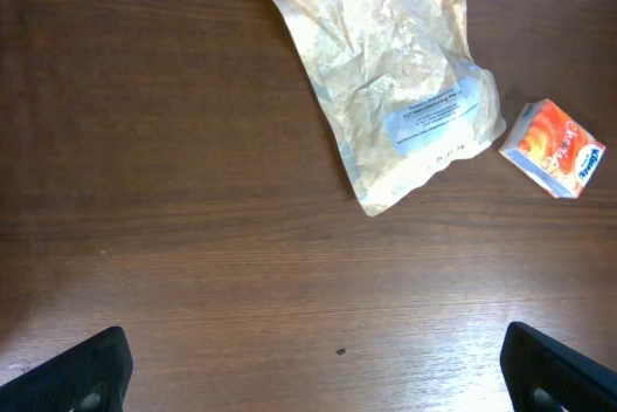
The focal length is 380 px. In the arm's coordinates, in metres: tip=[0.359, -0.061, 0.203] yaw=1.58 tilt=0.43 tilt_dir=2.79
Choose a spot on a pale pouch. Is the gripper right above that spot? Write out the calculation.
Pale pouch: pixel (407, 94)
Spot straight below the gripper: (274, 238)
Offset right in the picture ≈ 0.096 m
Offset up in the picture ≈ 0.112 m
Picture right, in the arm's axes = (cos(yaw), sin(yaw)) = (cos(1.58), sin(1.58)) = (-0.009, 1.000)
Picture up, in the arm's axes = (-sin(yaw), cos(yaw)) = (-1.000, -0.009)
Move = offset right × picture right + offset up × picture up = 0.096 × (-0.009, 1.000) + 0.112 × (-1.000, -0.009) = (-0.113, 0.095) m
Target = tip + move = (0.359, -0.061) + (-0.113, 0.095) = (0.246, 0.034) m
Length of the move = √((-0.113)² + 0.095²) = 0.148 m
Lined up (within 0.02 m)? 0.148 ≥ 0.02, so no
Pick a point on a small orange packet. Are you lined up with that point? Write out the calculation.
Small orange packet: pixel (549, 146)
Spot straight below the gripper: (274, 238)
Offset right in the picture ≈ 0.221 m
Offset up in the picture ≈ 0.078 m
Picture right, in the arm's axes = (cos(yaw), sin(yaw)) = (cos(1.58), sin(1.58)) = (-0.009, 1.000)
Picture up, in the arm's axes = (-sin(yaw), cos(yaw)) = (-1.000, -0.009)
Move = offset right × picture right + offset up × picture up = 0.221 × (-0.009, 1.000) + 0.078 × (-1.000, -0.009) = (-0.080, 0.220) m
Target = tip + move = (0.359, -0.061) + (-0.080, 0.220) = (0.279, 0.159) m
Length of the move = √((-0.080)² + 0.220²) = 0.234 m
Lined up (within 0.02 m)? 0.234 ≥ 0.02, so no
